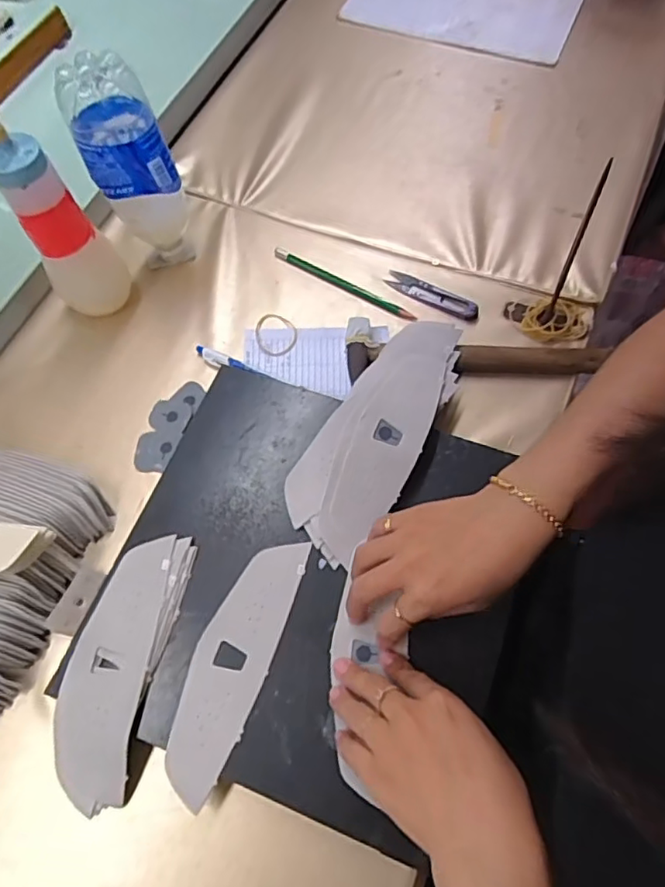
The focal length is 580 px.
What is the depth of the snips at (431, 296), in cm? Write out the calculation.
Endpoints: (387, 279), (478, 318)
Real span ≈ 9.9 cm
Apparent span = √((478 - 387)² + (318 - 279)²) = 99 px
Distance = focal length · real span / apparent span = 580 · 9.9 / 99 = 58.0 cm
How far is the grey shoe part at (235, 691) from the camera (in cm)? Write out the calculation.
Endpoints: (301, 542), (192, 814)
Real span ≈ 21.7 cm
Apparent span = √((301 - 192)² + (814 - 542)²) = 293 px
Distance = focal length · real span / apparent span = 580 · 21.7 / 293 = 43.0 cm
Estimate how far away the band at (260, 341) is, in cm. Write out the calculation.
Endpoints: (275, 313), (275, 357)
Real span ≈ 4.4 cm
Apparent span = 357 - 313 = 44 px
Distance = focal length · real span / apparent span = 580 · 4.4 / 44 = 58.0 cm
